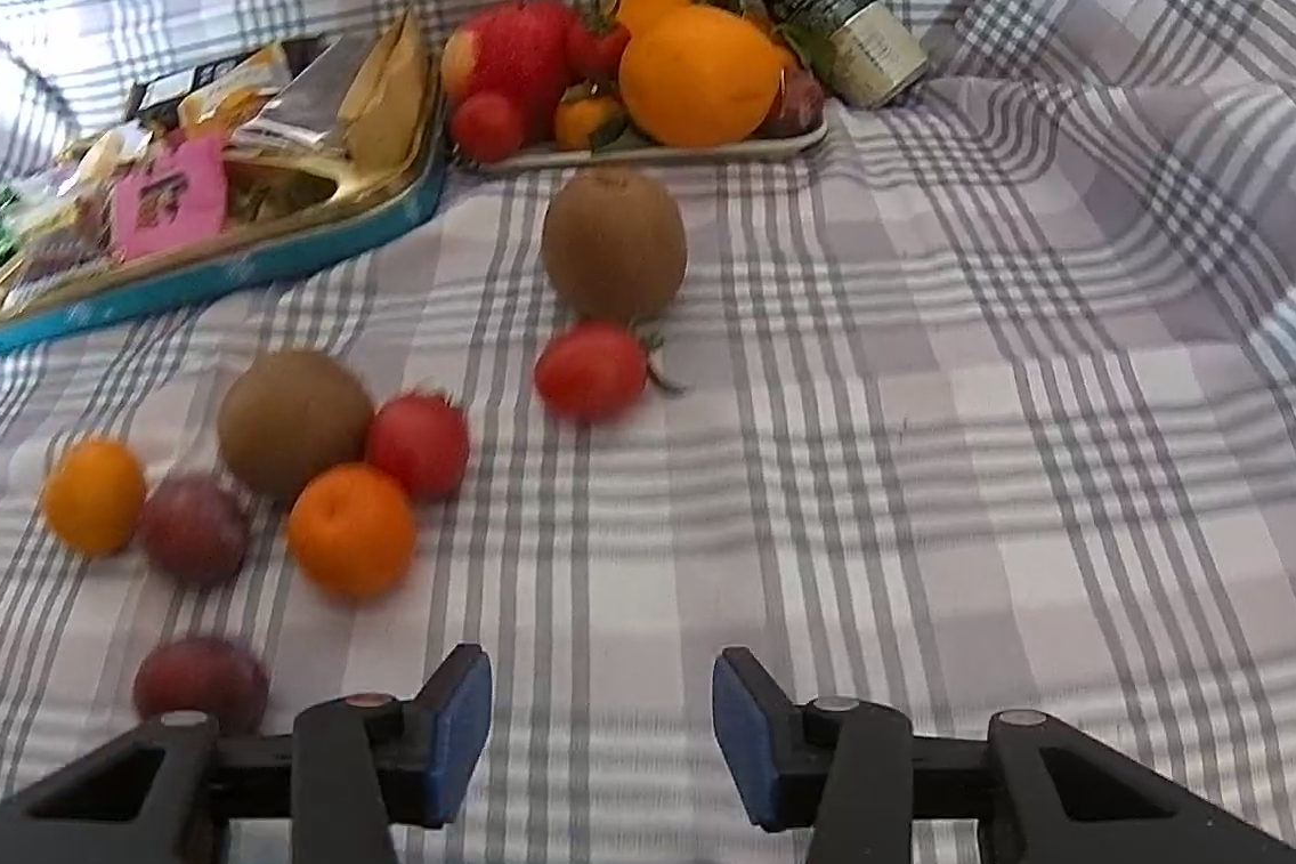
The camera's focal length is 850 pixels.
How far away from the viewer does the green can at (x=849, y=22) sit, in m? 0.412 m
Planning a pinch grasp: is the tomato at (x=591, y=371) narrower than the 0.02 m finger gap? no
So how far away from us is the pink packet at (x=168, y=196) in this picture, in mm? 381 mm
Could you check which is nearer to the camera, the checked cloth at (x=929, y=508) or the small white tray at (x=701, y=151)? the checked cloth
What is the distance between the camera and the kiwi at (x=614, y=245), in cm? 29.5 cm
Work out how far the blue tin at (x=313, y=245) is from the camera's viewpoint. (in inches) 14.3 in
